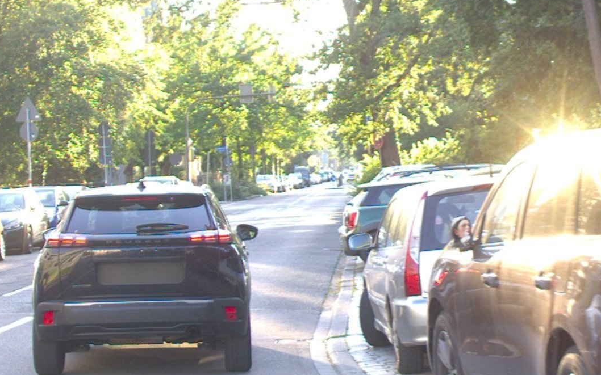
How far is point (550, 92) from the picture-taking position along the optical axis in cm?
5733

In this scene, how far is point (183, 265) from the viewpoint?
14.9 meters

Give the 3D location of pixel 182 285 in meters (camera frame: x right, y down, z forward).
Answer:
(-0.90, 0.74, 14.80)

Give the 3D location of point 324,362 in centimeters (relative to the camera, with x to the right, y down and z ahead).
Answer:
(21, 152, 1706)

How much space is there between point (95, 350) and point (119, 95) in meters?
62.2

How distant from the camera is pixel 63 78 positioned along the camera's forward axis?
7533cm

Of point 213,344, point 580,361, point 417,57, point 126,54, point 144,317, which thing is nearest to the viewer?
point 580,361

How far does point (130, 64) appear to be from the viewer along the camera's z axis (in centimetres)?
7542

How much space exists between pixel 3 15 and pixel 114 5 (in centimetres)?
608

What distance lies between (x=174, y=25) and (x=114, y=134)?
16.9 ft

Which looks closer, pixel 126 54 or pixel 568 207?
pixel 568 207

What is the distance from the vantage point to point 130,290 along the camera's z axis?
587 inches

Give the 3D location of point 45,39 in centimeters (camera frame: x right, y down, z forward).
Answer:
(-960, -553, 7320)

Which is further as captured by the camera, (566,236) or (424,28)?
(424,28)

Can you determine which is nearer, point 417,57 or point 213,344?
point 213,344

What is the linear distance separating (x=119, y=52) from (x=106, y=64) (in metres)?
3.27

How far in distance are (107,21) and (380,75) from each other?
36.5 ft

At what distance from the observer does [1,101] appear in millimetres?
76590

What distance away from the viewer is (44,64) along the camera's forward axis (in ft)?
246

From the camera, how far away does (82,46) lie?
76.8 m

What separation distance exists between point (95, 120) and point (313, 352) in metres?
56.6

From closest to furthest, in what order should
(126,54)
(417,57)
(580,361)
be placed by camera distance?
(580,361) → (417,57) → (126,54)

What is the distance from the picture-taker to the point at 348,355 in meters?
17.4
